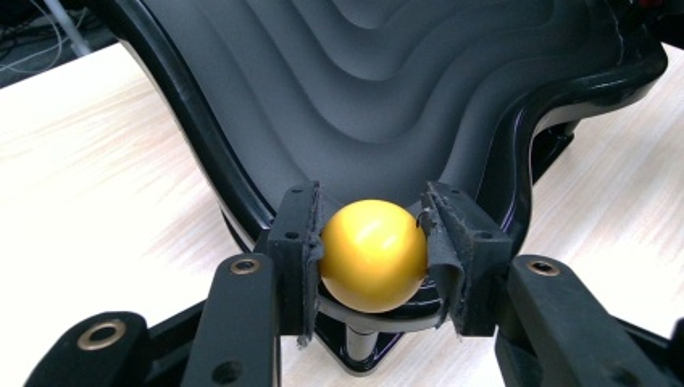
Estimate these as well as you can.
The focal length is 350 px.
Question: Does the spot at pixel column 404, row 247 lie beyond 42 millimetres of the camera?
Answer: yes

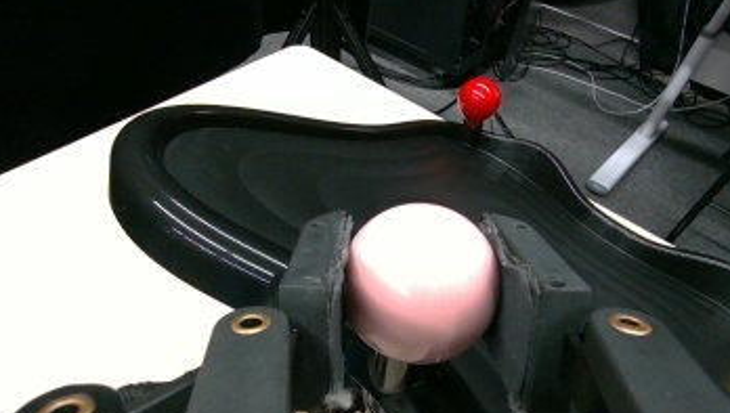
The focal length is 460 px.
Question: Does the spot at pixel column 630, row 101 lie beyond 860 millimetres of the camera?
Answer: yes

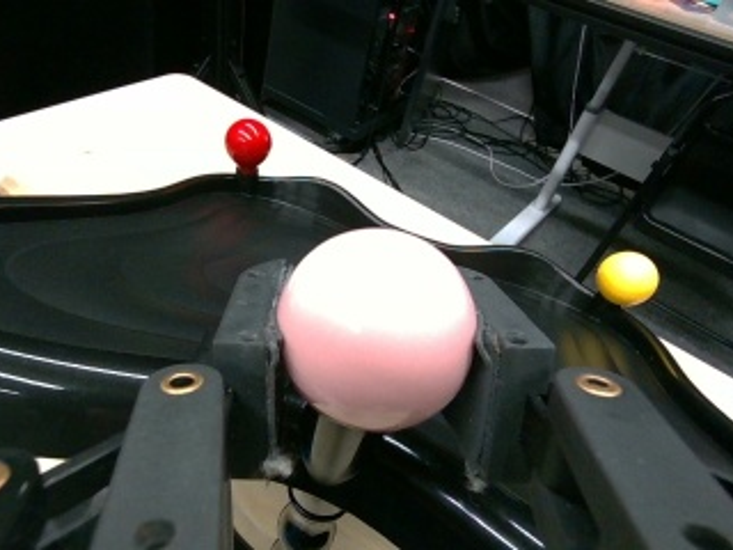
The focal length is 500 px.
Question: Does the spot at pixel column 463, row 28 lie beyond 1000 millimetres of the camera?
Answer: yes

